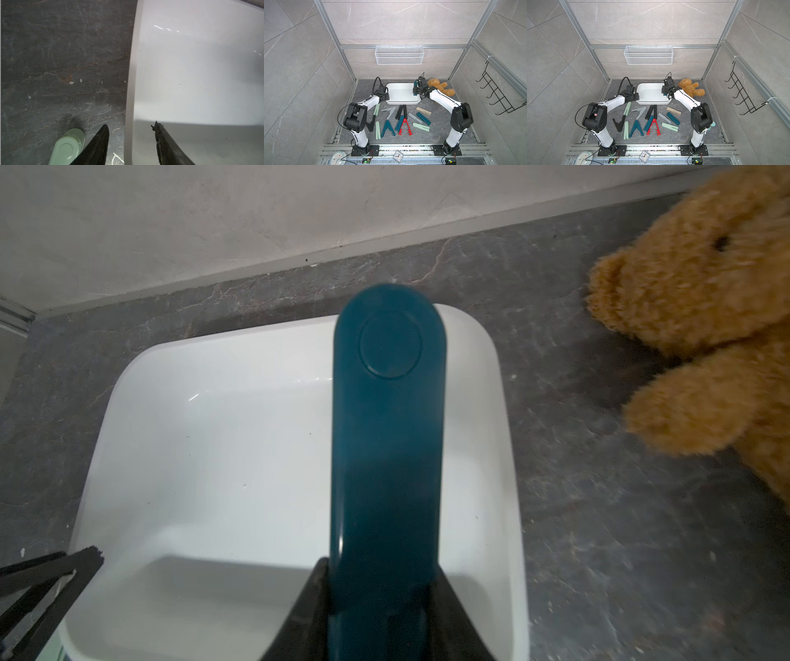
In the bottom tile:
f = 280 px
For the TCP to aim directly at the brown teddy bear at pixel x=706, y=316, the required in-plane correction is 20.7 cm to the right and 6.1 cm up.
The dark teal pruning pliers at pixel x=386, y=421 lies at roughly 7.3 cm from the camera.
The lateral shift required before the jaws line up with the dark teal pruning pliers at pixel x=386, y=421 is 0.1 cm to the right.
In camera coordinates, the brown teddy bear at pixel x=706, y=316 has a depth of 17.7 cm.
